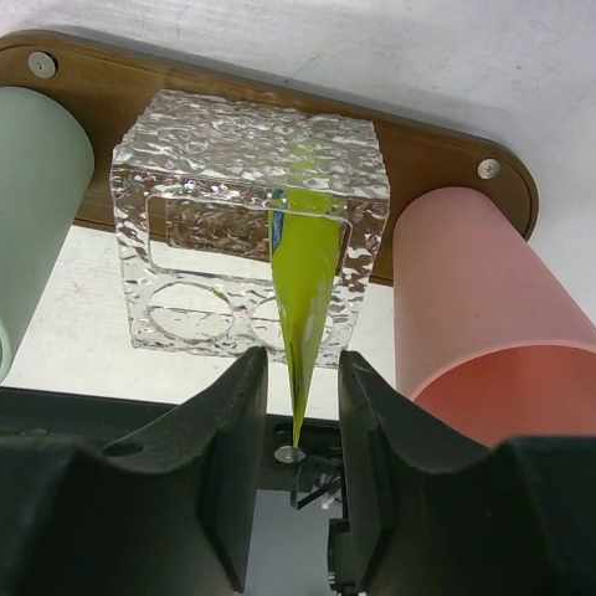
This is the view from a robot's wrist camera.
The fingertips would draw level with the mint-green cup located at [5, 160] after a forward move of seventy-two millimetres.
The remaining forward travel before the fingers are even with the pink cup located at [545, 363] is forty millimetres.
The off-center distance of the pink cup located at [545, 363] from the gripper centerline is one hundred twelve millimetres to the right.
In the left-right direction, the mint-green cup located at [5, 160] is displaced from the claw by one hundred ten millimetres to the left.
